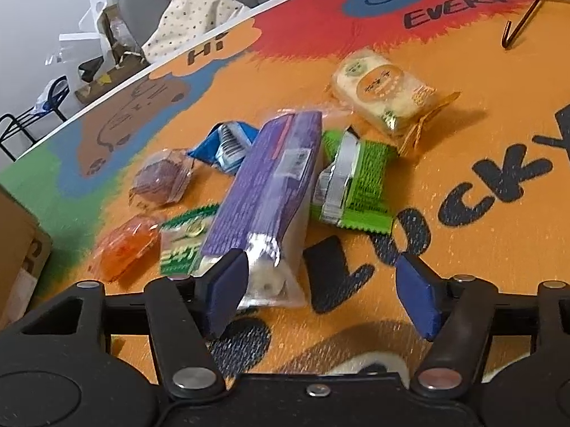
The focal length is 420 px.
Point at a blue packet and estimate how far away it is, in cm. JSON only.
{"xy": [227, 145], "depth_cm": 26.5}
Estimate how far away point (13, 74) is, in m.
1.829
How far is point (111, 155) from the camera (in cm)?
39.3
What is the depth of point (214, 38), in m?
0.500
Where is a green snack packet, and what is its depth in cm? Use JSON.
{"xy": [348, 198], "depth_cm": 20.4}
